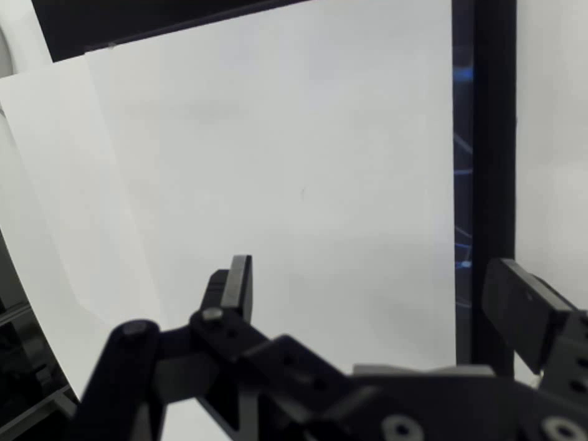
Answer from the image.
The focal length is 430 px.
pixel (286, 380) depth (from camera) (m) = 0.085
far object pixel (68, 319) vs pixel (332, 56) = pixel (68, 319)
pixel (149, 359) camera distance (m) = 0.097
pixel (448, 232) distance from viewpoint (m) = 0.176
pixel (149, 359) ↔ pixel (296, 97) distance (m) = 0.127
